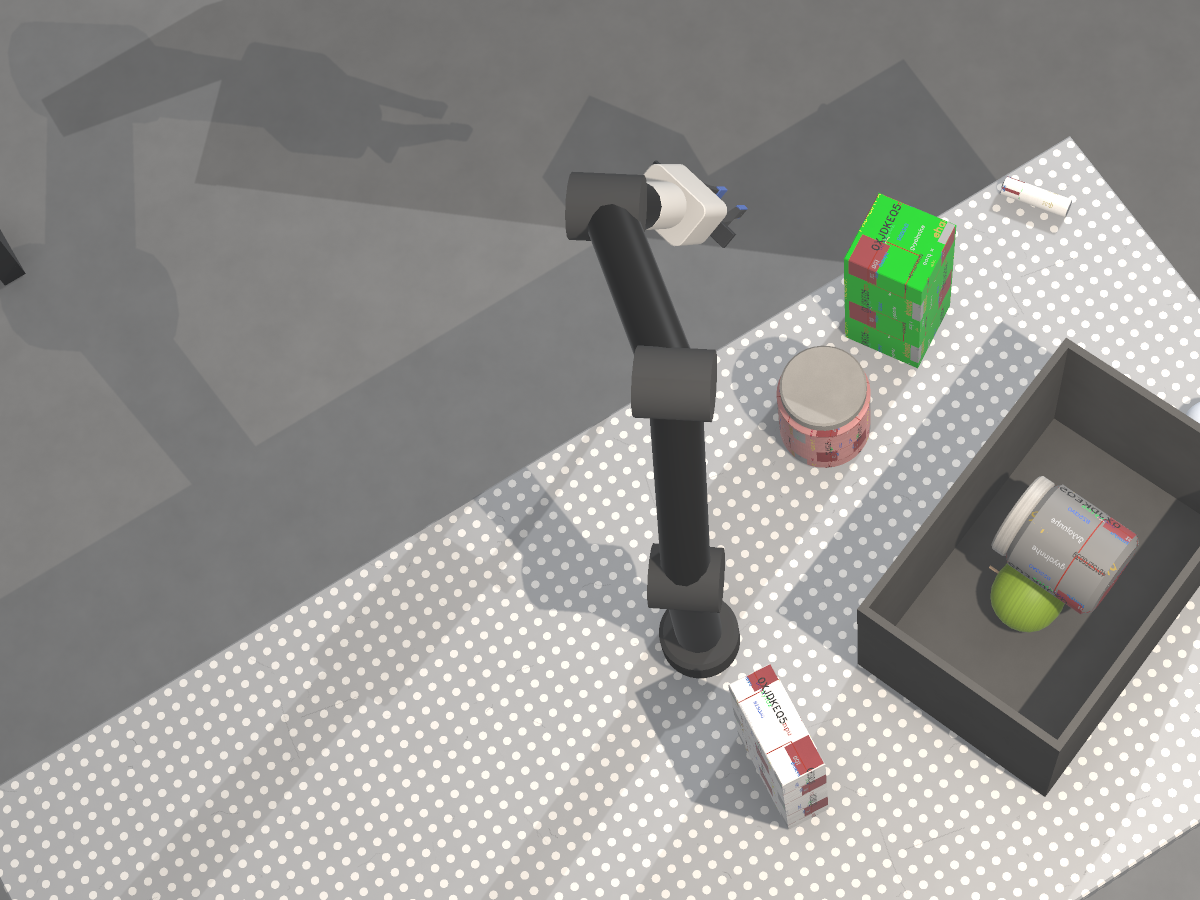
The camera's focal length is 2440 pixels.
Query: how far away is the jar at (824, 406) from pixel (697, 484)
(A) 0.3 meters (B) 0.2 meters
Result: (A) 0.3 meters
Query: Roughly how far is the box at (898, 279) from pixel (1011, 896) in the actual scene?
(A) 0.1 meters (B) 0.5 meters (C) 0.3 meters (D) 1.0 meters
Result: (B) 0.5 meters
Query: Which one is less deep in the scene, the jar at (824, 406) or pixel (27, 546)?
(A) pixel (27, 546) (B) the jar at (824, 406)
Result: (B) the jar at (824, 406)
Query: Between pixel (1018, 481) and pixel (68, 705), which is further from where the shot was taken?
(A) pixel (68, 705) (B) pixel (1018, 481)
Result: (A) pixel (68, 705)
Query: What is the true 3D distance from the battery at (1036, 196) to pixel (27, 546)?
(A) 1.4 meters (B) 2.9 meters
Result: (A) 1.4 meters
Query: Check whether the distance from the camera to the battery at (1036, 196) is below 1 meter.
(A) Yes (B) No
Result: (B) No
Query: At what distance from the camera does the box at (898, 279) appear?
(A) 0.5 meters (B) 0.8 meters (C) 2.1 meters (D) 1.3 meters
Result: (C) 2.1 meters
